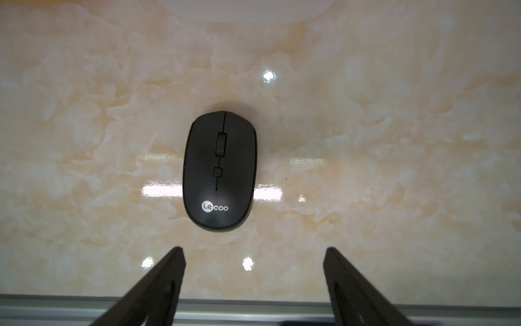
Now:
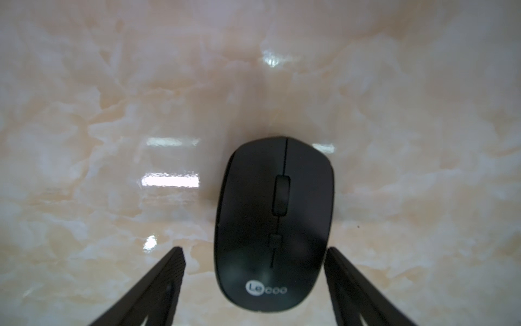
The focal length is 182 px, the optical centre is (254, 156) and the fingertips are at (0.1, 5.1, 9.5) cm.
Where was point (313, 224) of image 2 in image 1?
[243, 164]
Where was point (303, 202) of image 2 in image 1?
[236, 149]
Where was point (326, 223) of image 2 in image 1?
[252, 164]
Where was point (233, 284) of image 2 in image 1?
[194, 205]
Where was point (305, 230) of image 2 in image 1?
[238, 167]
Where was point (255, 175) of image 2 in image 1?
[205, 133]
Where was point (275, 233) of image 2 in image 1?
[218, 167]
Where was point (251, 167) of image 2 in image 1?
[204, 128]
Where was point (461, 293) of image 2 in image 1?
[372, 236]
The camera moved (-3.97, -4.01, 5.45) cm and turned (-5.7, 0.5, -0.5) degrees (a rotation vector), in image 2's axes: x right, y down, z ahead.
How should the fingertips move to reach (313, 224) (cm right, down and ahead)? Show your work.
In image 1: (243, 164)
Lens distortion: small
Corrected for the turn = (243, 164) rotated by (5.7, -0.5, 0.5) degrees = (241, 146)
Disparity in y = 146 - 224 = -78 px
Pixels from centre = 146 - 156 = -10 px
Depth = (focal length * move down - pixels from centre * move ahead) / disparity = (182 * (-4.01) - (-10) * 5.45) / (-78) = (-729.82 - (-54.5)) / (-78) = -675.32 / (-78) = 8.7 cm
Right of the camera ≈ 2.8 cm
Down from the camera ≈ 3.0 cm
From the fingertips = (right, down, depth) - fingertips = (2.8, 3.0, 8.7) - (0.1, 5.1, 9.5) = (2.7, -2.1, -0.8) cm
Between the fingers? no
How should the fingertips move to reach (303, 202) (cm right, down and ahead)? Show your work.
In image 1: (236, 149)
Lens distortion: small
Corrected for the turn = (236, 149) rotated by (5.7, -0.5, 0.5) degrees = (234, 131)
Disparity in y = 131 - 202 = -71 px
Pixels from centre = 131 - 156 = -25 px
Depth = (focal length * move down - pixels from centre * move ahead) / disparity = (182 * (-4.01) - (-25) * 5.45) / (-71) = (-729.82 - (-136.25)) / (-71) = -593.57 / (-71) = 8.4 cm
Right of the camera = (x - centre x) * depth / focal length = (303 - 254) * 8.4 / 182 = 2.3 cm
Down from the camera = (y - centre y) * depth / focal length = (202 - 156) * 8.4 / 182 = 2.1 cm
From the fingertips = (right, down, depth) - fingertips = (2.3, 2.1, 8.4) - (0.1, 5.1, 9.5) = (2.2, -3.0, -1.1) cm
Between the fingers? no
